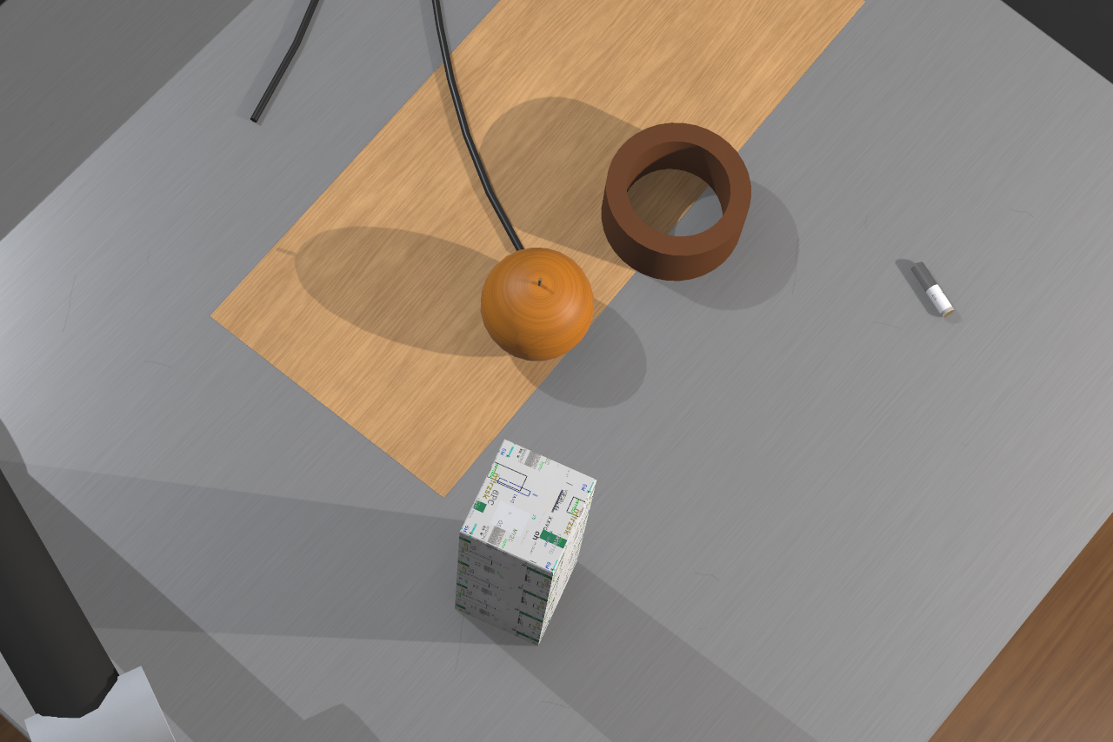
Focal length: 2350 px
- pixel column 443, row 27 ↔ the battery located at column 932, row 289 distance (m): 0.4
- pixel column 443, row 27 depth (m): 1.8
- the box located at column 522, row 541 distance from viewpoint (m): 1.5
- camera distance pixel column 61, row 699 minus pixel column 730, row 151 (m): -0.6
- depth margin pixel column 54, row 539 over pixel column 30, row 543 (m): 0.5
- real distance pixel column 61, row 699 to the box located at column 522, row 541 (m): 0.4
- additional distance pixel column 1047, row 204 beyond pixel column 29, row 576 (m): 0.6
